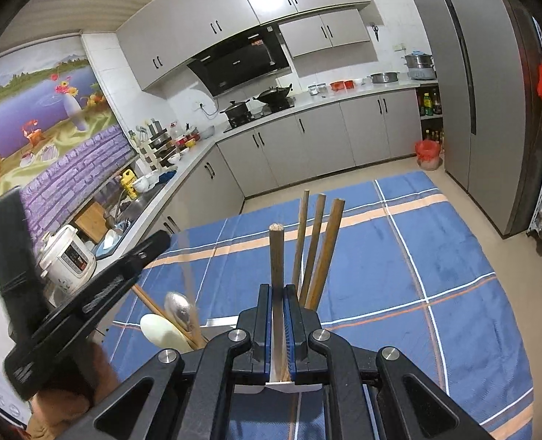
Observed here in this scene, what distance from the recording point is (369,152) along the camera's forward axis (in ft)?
6.35

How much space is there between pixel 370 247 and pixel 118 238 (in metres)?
1.19

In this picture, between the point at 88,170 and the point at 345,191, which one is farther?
the point at 88,170

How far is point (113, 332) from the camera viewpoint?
415 millimetres

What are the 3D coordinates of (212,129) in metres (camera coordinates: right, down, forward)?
(-0.623, -0.974, 2.217)

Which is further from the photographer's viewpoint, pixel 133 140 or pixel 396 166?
pixel 396 166

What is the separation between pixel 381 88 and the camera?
1.58 m

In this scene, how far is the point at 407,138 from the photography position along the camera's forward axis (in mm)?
1775

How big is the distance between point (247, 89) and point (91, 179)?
1.78m

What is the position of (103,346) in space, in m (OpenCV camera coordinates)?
(-0.432, 0.312, 0.384)

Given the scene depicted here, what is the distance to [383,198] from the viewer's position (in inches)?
17.15

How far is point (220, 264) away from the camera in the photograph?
1.550 feet

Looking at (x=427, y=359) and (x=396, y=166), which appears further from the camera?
(x=396, y=166)

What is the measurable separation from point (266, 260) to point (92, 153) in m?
1.62

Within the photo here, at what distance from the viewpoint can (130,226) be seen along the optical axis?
3.471 ft

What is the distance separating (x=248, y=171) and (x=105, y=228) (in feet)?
4.67

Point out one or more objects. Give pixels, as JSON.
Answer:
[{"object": "upright chopstick", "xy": [277, 257]}]

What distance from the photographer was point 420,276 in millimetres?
272
